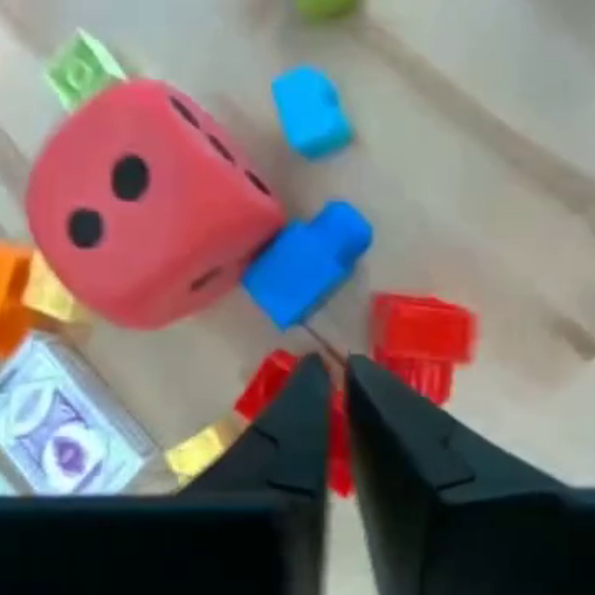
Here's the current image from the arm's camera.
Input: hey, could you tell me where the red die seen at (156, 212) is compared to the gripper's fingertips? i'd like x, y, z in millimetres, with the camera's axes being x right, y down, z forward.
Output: (-62, -49, 92)
